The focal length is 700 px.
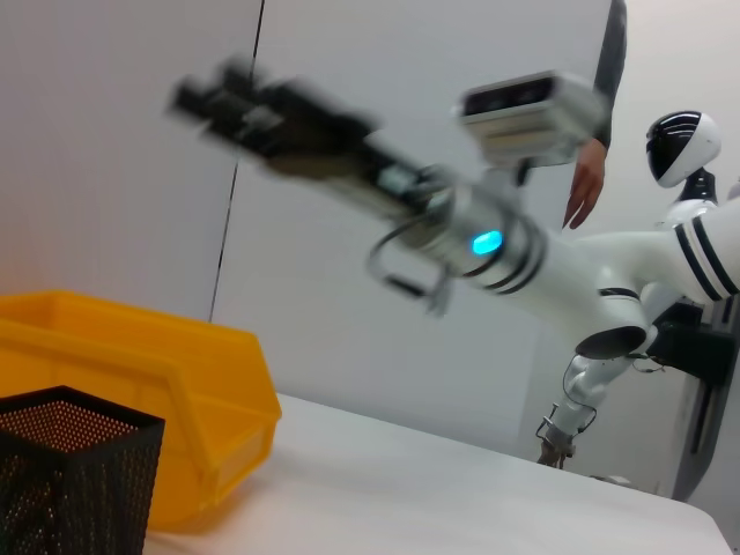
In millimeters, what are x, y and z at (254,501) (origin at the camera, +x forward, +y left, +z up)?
(553, 84, -173)

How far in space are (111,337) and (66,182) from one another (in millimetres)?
135

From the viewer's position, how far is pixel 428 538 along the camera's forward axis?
54.5cm

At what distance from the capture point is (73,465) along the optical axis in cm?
31.0

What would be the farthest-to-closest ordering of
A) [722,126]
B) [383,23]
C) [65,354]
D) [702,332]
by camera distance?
1. [722,126]
2. [702,332]
3. [383,23]
4. [65,354]

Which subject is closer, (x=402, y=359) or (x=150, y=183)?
(x=150, y=183)

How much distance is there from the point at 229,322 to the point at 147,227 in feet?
0.669

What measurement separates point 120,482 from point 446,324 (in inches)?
21.33

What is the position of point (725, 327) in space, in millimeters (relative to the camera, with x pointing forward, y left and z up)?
(1858, -948, -125)

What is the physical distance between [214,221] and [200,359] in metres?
0.309

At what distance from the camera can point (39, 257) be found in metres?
0.582

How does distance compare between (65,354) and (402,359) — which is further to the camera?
(402,359)

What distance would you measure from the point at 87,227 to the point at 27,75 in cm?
14.7

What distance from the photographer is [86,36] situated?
22.86 inches

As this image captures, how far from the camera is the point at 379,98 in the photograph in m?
0.836

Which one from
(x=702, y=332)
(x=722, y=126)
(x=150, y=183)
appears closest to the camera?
(x=150, y=183)

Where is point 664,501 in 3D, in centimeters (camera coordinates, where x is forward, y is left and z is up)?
(73.3, -31.1, -22.8)

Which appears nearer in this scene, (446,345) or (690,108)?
(446,345)

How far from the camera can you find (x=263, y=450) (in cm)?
55.8

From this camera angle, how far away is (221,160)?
838mm

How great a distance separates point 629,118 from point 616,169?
0.567 ft

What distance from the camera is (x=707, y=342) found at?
5.946 ft

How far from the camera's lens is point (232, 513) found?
525 millimetres
